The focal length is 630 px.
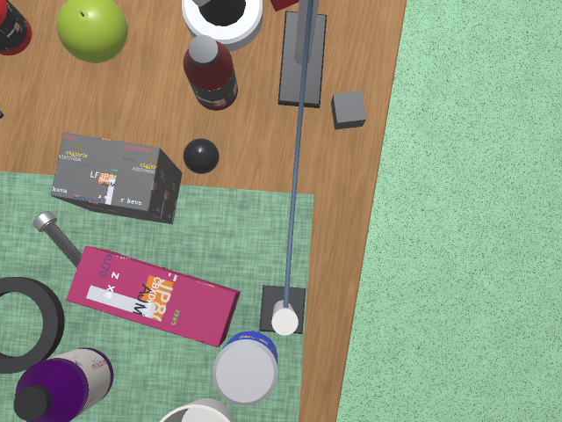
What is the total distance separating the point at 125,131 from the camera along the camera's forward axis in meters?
0.787

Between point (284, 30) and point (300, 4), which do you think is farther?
point (284, 30)

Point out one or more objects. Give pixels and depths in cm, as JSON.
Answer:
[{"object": "bolt", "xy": [57, 236], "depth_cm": 75.5}, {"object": "can", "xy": [246, 368], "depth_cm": 63.7}, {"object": "box", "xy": [117, 178], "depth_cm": 63.1}]

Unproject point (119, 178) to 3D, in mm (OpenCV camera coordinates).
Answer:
(-158, -32, 631)

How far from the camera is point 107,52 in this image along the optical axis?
750mm

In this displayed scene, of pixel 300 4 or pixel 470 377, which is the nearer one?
pixel 300 4

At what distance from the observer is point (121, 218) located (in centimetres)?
77.6

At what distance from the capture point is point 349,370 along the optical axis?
59.39 inches

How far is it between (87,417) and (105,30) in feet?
1.471

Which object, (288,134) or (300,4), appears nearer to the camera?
(300,4)

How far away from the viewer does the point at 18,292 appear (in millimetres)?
742

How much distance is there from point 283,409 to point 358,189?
281 millimetres

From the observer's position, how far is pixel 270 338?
29.96 inches

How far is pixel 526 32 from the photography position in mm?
1603

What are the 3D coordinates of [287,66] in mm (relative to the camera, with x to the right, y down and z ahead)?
(8, -179, 782)

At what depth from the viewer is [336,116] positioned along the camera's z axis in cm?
75.5

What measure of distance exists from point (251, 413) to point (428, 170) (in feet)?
3.174

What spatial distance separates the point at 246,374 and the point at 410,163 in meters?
1.034
